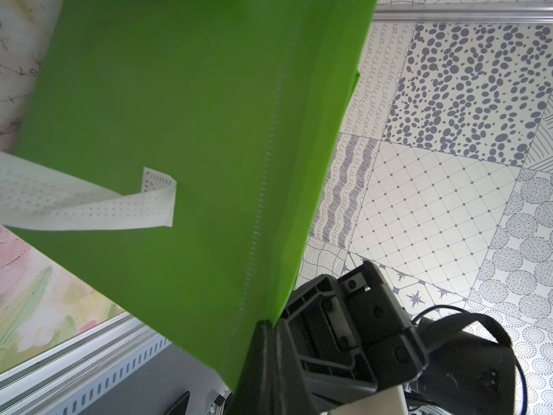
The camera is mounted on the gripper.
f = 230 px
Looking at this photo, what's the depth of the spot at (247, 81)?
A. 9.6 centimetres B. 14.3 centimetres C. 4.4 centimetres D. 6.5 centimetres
A. 9.6 centimetres
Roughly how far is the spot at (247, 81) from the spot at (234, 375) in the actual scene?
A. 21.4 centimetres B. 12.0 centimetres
B. 12.0 centimetres
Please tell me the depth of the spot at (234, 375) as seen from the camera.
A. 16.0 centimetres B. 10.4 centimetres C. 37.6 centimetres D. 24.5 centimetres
B. 10.4 centimetres
